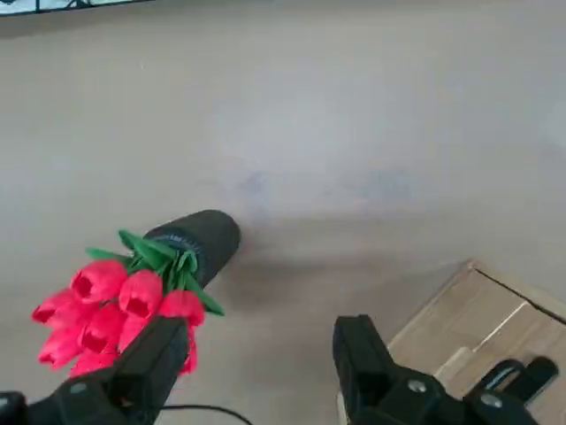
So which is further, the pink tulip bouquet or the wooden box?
The wooden box
